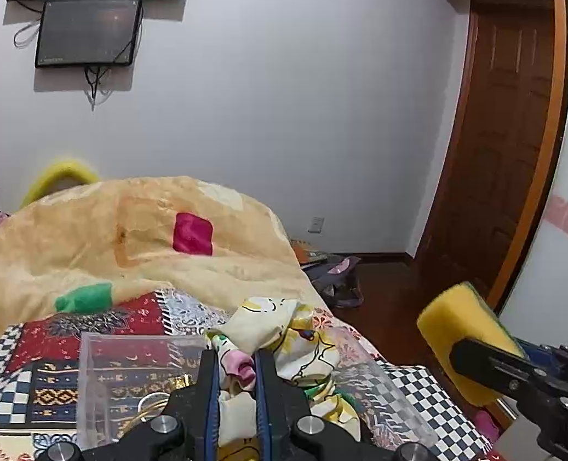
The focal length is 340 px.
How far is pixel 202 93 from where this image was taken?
4.401 feet

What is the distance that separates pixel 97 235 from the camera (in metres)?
0.565

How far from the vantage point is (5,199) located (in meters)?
1.082

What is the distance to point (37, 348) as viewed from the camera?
0.937 feet

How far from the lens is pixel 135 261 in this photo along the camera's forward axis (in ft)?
1.868

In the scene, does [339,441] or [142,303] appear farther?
[142,303]

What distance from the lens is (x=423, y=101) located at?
1906 millimetres

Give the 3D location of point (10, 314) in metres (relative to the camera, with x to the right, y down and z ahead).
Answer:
(-0.432, 0.122, 0.393)

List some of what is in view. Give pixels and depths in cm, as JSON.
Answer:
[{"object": "patchwork bedspread", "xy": [20, 360], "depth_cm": 26.9}]

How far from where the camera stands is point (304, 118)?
5.274 feet

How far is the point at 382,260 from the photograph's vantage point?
228.1cm

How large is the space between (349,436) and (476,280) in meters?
2.109

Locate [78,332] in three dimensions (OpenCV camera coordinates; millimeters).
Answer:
(-235, 113, 320)

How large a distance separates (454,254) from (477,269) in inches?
8.38

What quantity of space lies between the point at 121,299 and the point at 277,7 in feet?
4.768

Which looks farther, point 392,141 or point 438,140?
point 438,140

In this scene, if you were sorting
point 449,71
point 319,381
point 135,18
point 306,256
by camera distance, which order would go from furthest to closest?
point 449,71 → point 306,256 → point 135,18 → point 319,381

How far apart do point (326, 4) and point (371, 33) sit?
312 mm
